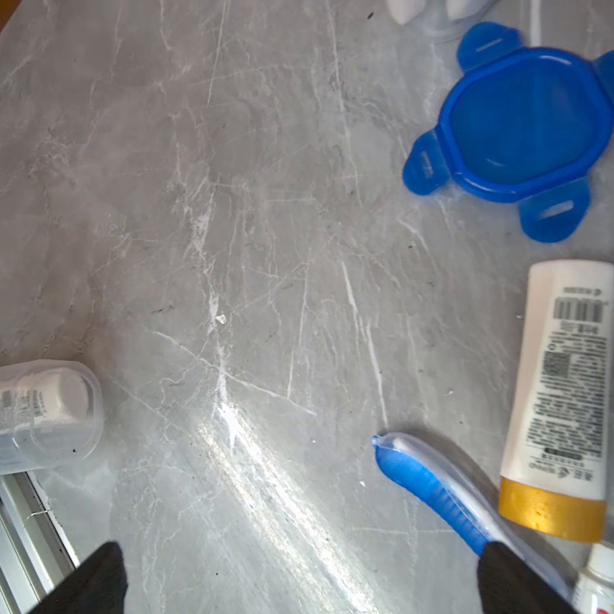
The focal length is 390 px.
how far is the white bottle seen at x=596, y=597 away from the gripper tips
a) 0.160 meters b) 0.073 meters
a
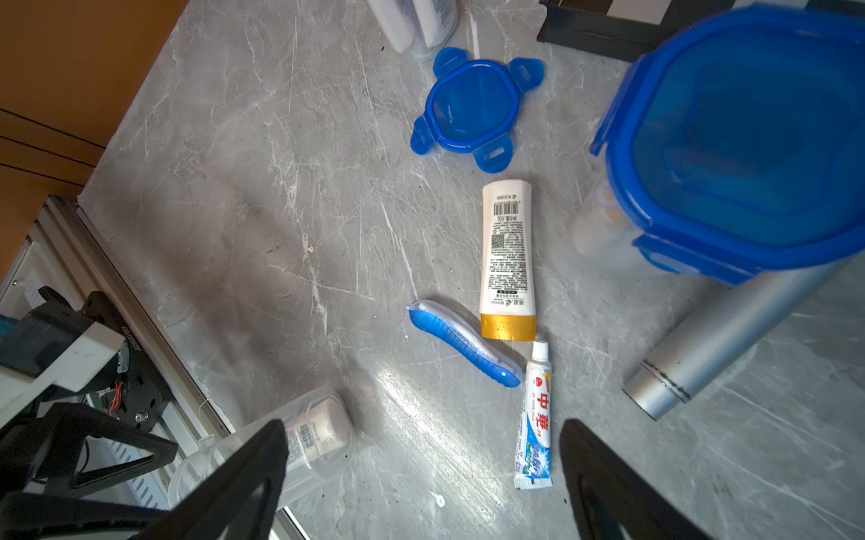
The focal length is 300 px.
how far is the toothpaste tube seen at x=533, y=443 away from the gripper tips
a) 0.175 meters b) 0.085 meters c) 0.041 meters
a
